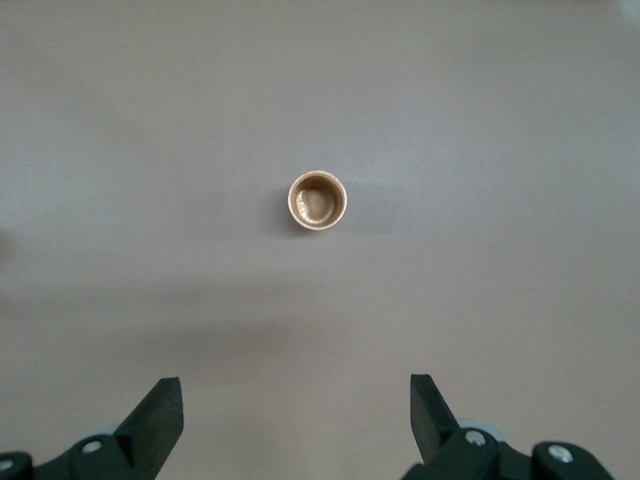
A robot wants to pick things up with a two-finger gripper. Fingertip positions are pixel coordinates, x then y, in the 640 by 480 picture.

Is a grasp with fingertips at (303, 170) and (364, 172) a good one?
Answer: No

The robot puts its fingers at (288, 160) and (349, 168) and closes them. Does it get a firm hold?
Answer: No

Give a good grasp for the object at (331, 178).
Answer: [[286, 196], [348, 199]]

